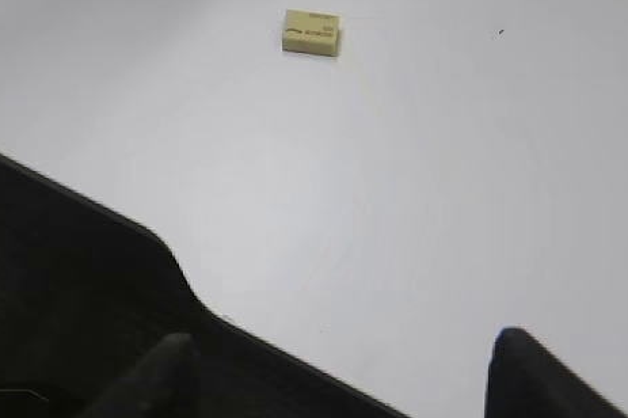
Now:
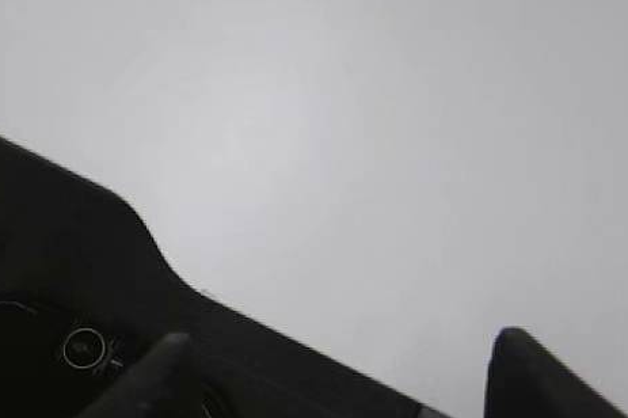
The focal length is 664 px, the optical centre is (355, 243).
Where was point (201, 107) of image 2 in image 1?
[230, 159]
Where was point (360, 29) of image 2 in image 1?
[371, 98]
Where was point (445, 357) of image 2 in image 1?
[447, 384]
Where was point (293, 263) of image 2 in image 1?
[307, 294]
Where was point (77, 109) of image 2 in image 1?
[122, 158]
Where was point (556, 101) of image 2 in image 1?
[546, 160]
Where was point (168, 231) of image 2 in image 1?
[195, 262]
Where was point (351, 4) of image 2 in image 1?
[365, 78]
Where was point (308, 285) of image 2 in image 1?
[320, 314]
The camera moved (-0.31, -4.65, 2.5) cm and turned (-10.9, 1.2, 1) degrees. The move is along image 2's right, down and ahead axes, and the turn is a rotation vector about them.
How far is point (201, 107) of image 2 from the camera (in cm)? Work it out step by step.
In image 1: (230, 159)
Lens distortion: small
Without the rotation = (230, 159) rotated by (10.9, -1.2, -1) degrees = (207, 28)
Parallax in y = 28 - 107 = -79 px
Pixels from centre = 28 - 243 = -215 px
Depth = (focal length * move down - pixels from centre * move ahead) / parallax = (664 * (-4.65) - (-215) * 2.5) / (-79) = (-3087.6 - (-537.5)) / (-79) = -2550.1 / (-79) = 32.3 cm
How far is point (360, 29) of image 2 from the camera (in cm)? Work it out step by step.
In image 1: (371, 98)
Lens distortion: small
Without the rotation = (371, 98) rotated by (10.9, -1.2, -1) degrees = (354, -42)
Parallax in y = -42 - 29 = -71 px
Pixels from centre = -42 - 243 = -285 px
Depth = (focal length * move down - pixels from centre * move ahead) / parallax = (664 * (-4.65) - (-285) * 2.5) / (-71) = (-3087.6 - (-712.5)) / (-71) = -2375.1 / (-71) = 33.5 cm
